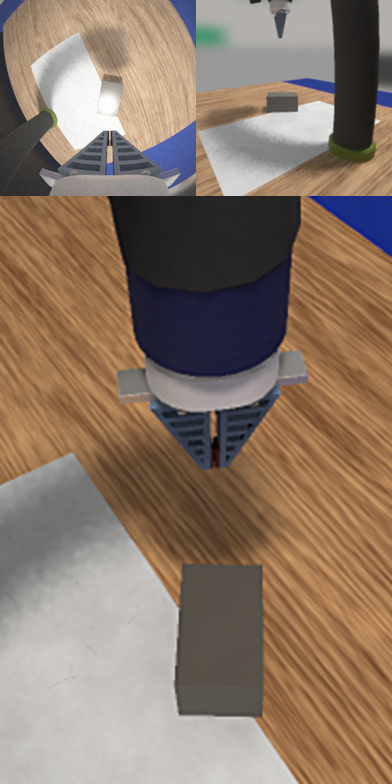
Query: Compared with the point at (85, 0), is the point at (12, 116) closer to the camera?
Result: Nope
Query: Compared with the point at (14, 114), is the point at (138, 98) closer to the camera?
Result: Yep
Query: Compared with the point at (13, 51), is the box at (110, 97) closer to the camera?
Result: Yep
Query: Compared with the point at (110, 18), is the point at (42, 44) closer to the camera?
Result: Nope
